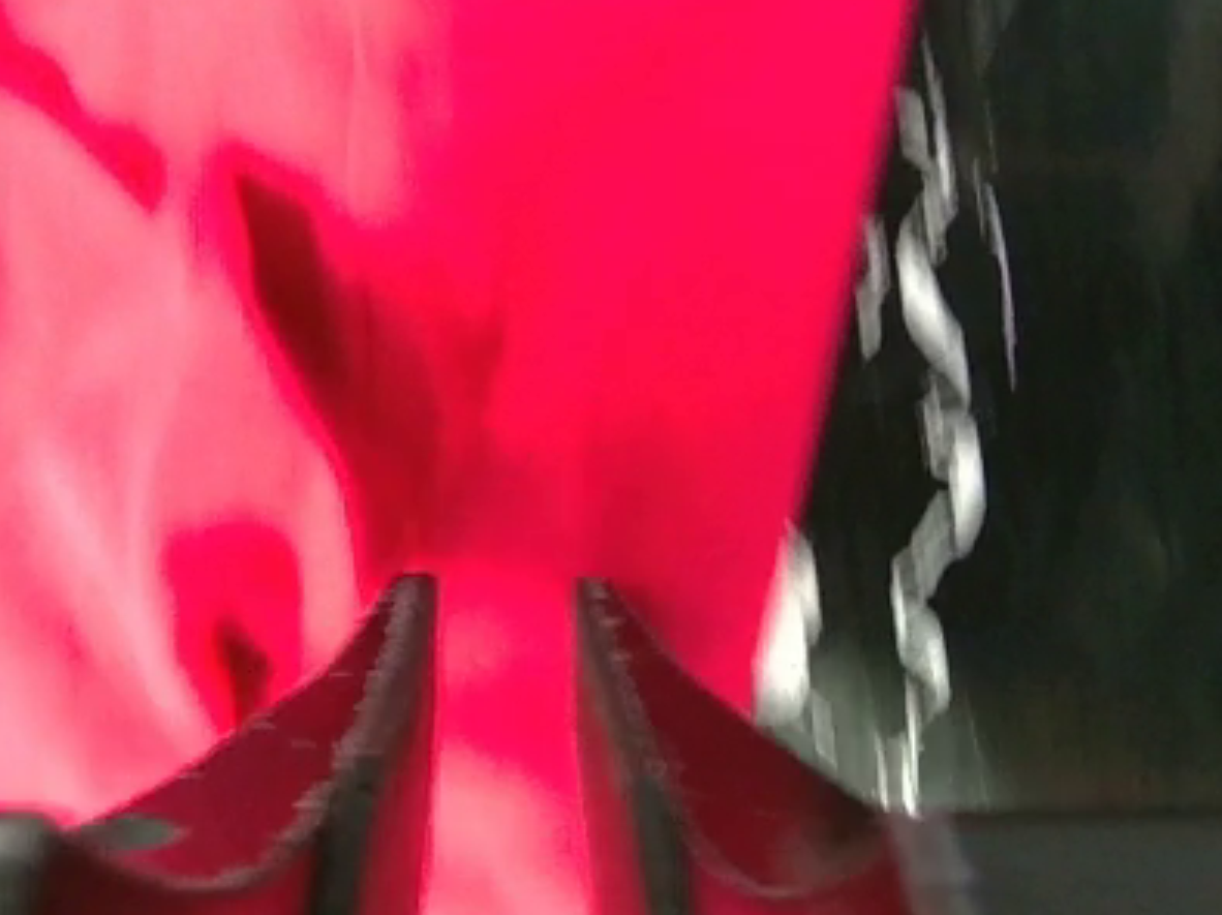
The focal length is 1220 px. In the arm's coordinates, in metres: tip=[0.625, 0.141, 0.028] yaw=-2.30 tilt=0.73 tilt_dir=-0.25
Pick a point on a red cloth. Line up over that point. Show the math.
Red cloth: pixel (231, 193)
Going straight down, the gripper lands at: (511, 589)
Offset right in the picture: about -0.036 m
Offset up in the picture: about 0.049 m
Picture right, in the arm's axes = (cos(yaw), sin(yaw)) = (cos(-2.30), sin(-2.30)) = (-0.666, -0.746)
Picture up, in the arm's axes = (-sin(yaw), cos(yaw)) = (0.746, -0.666)
Move = offset right * picture right + offset up * picture up = -0.036 * (-0.666, -0.746) + 0.049 * (0.746, -0.666) = (0.061, -0.006) m
New position = tip + move = (0.625, 0.141) + (0.061, -0.006) = (0.686, 0.135) m
Distance to move = sqrt(0.061^2 + (-0.006)^2) = 0.061 m
Lined up to begin with (within 0.02 m)? 0.061 >= 0.02, so no
